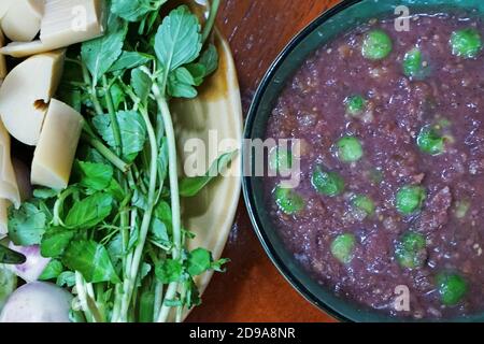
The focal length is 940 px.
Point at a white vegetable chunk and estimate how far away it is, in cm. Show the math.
Location: (56, 146)
Endpoints: (47, 186), (66, 104)
Apparent size = √((66 − 47)² + (186 − 104)²) = 84 px
Physical size ≈ 3.4 cm
Depth = focal length × physical size ÷ apparent size = 940 × 3.4 ÷ 84 = 38.0 cm
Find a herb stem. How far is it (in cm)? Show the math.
Location: (173, 192)
Endpoints: (156, 85), (167, 317)
Apparent size = √((167 − 156)² + (317 − 85)²) = 232 px
Physical size ≈ 9.9 cm
Depth = focal length × physical size ÷ apparent size = 940 × 9.9 ÷ 232 = 40.1 cm
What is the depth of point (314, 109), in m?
0.413
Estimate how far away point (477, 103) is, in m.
0.407
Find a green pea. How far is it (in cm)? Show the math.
Location: (411, 251)
Endpoints: (410, 268), (412, 232)
Apparent size = √((412 − 410)² + (268 − 232)²) = 36 px
Physical size ≈ 1.5 cm
Depth = focal length × physical size ÷ apparent size = 940 × 1.5 ÷ 36 = 39.2 cm
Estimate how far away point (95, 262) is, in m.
0.387
